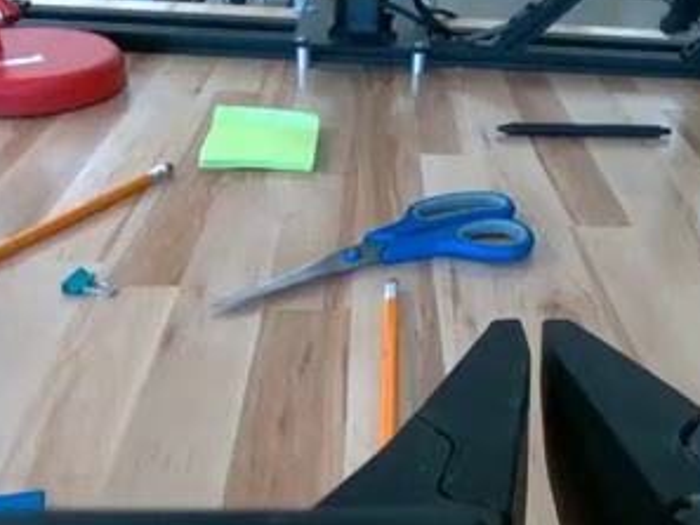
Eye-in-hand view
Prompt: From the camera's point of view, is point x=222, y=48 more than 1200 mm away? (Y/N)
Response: N

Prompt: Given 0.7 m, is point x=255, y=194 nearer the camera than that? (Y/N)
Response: Y

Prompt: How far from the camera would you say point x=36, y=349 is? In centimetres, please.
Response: 37.1 cm

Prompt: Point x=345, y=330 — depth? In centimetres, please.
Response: 38.0 cm

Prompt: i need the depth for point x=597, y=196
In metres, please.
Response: 0.503 m

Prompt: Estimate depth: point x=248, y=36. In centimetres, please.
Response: 73.5 cm

